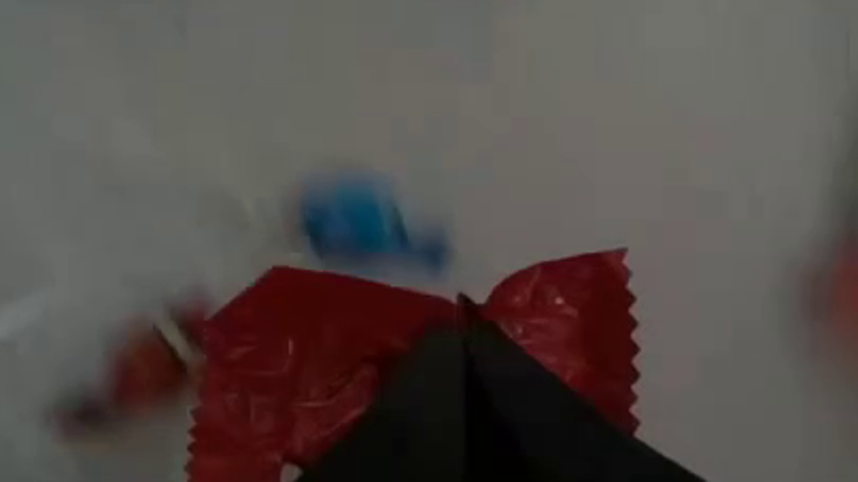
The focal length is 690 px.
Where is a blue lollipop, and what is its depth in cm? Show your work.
Position in the image: (357, 221)
Edges: (372, 266), (375, 177)
Apparent span = √((375 − 372)² + (266 − 177)²) = 89 px
Physical span ≈ 2.2 cm
Depth = focal length × physical span / apparent span = 690 × 2.2 / 89 = 17.1 cm
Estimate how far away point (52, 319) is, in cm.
15.6
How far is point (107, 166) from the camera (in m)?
0.16
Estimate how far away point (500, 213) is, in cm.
17.7
